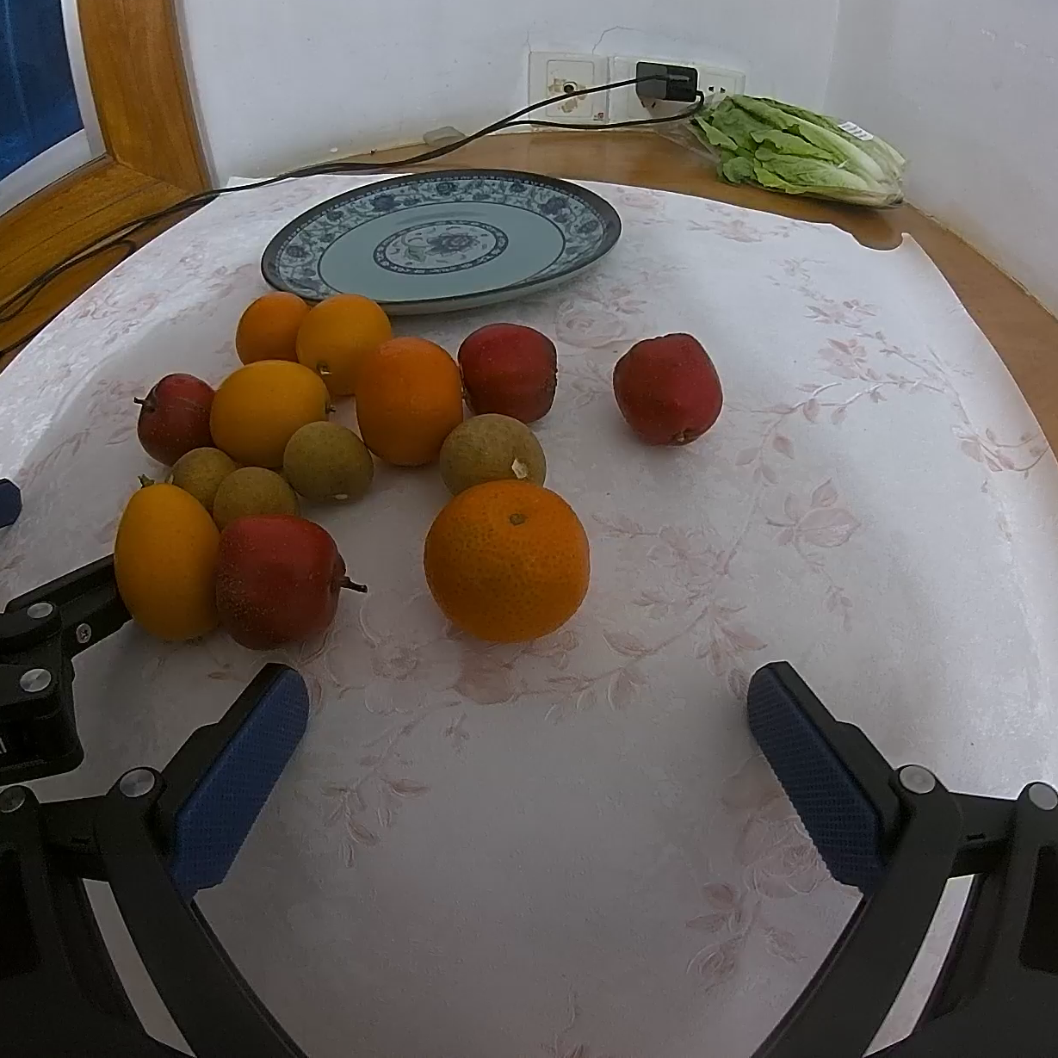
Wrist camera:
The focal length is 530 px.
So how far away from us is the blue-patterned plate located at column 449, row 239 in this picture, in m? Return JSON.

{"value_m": 0.242}

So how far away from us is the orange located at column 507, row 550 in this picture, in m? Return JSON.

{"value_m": 0.102}

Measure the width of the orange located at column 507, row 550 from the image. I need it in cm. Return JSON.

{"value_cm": 3.4}

